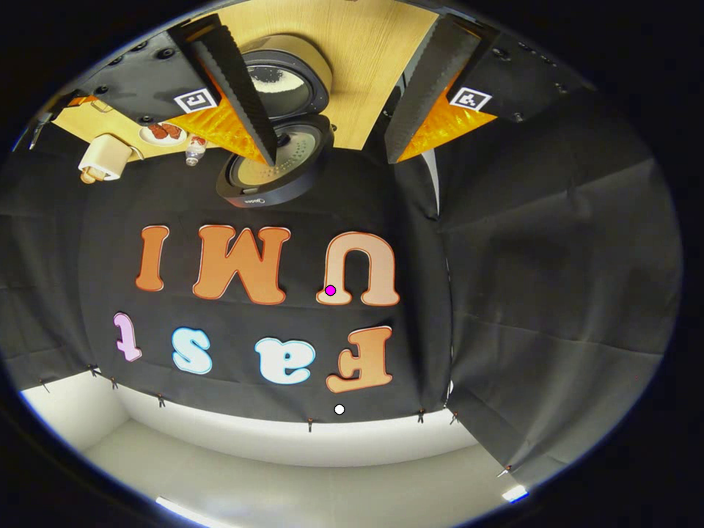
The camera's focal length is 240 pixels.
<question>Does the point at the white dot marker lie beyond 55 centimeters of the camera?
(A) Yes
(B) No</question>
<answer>(A)</answer>
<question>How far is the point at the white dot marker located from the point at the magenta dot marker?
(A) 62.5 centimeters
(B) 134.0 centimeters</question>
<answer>(A)</answer>
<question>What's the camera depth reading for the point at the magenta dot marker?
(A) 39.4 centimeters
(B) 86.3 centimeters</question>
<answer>(B)</answer>
